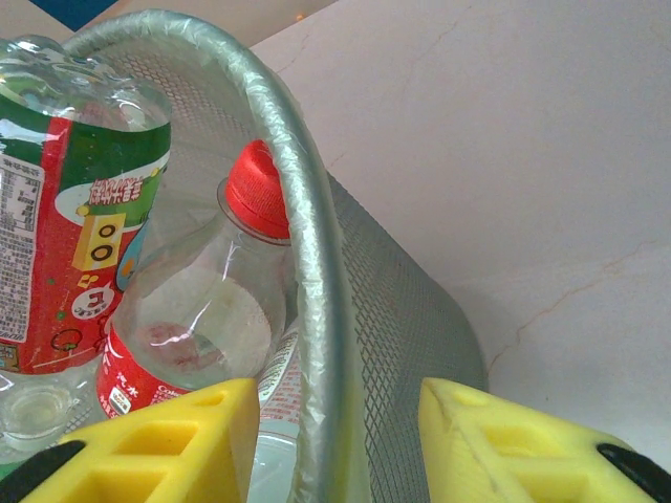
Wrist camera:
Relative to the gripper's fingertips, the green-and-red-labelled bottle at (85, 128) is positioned three inches to the left, two inches up and two inches forward.
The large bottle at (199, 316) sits six inches from the camera.
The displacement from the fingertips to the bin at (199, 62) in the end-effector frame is two inches to the left, three inches up and three inches forward.
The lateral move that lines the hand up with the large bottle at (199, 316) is two inches to the left.
